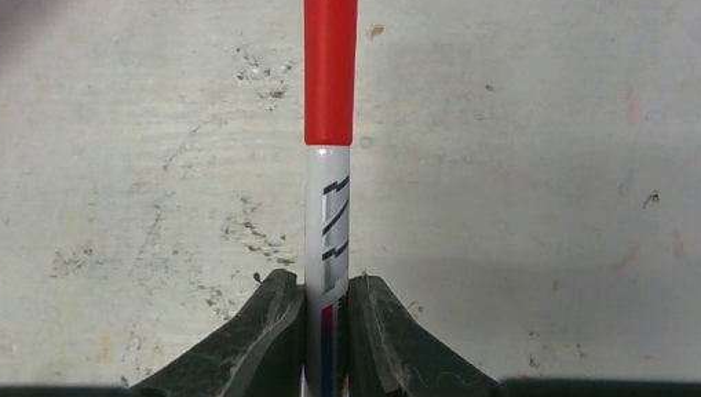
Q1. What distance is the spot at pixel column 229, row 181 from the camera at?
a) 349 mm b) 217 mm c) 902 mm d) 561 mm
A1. b)

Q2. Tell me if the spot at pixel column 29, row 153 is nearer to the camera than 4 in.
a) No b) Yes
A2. a)

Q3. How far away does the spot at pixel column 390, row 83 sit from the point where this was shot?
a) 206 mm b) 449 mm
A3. a)

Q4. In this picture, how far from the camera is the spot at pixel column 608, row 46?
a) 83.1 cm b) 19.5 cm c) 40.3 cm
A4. b)

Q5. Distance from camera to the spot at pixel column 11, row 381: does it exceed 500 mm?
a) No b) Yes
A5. a)

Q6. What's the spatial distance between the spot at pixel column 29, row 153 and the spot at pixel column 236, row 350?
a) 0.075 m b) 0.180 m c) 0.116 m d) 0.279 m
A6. b)

